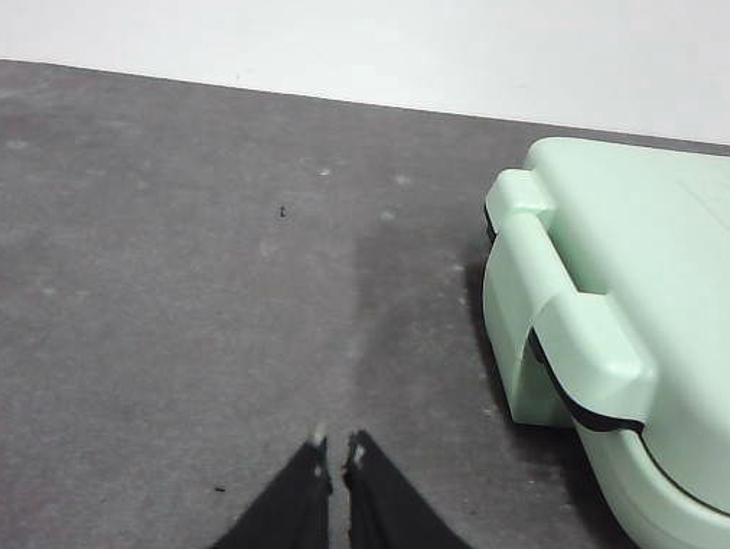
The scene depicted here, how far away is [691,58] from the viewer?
698mm

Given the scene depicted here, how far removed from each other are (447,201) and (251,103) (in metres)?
0.257

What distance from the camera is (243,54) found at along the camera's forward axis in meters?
0.678

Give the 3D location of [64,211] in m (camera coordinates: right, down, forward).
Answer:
(-0.195, -0.041, 0.420)

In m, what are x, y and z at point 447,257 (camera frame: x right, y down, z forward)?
(0.055, -0.011, 0.437)

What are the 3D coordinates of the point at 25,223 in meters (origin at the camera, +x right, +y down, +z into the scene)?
(-0.210, -0.032, 0.401)

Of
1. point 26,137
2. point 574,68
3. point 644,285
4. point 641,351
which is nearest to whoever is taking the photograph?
point 641,351

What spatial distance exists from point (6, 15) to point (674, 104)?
693mm

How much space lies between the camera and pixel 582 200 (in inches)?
12.67

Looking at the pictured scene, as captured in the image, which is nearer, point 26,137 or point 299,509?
point 299,509

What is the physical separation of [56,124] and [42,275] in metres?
0.235

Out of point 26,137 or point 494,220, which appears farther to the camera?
point 26,137

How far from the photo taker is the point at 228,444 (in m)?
0.273

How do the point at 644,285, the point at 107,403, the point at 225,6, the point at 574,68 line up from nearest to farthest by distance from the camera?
the point at 644,285, the point at 107,403, the point at 225,6, the point at 574,68

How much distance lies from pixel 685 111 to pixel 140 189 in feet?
1.902

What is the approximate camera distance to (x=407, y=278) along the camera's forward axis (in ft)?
1.340

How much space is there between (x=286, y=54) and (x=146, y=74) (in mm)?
148

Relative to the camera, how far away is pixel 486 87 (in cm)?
70.6

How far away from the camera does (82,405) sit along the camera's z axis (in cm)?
28.0

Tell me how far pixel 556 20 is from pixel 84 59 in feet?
1.574

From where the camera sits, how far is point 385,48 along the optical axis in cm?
68.2

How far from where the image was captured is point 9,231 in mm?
391

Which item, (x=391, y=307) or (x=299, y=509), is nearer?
(x=299, y=509)
